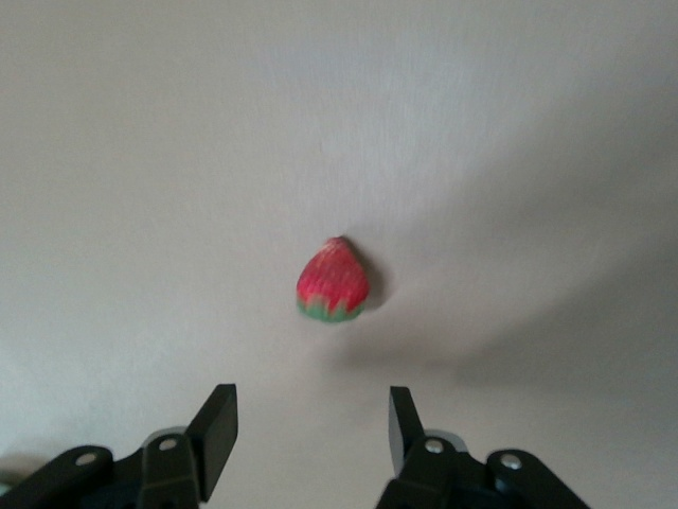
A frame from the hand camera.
In the eye-in-hand camera, the up/down gap between the gripper's aim and the small red strawberry at [333, 286] is 45 mm up.
The remaining forward travel before the fingers are even with the small red strawberry at [333, 286] is 17 mm.
The TCP must translate sideways to align with the small red strawberry at [333, 286], by 7 mm to the right.
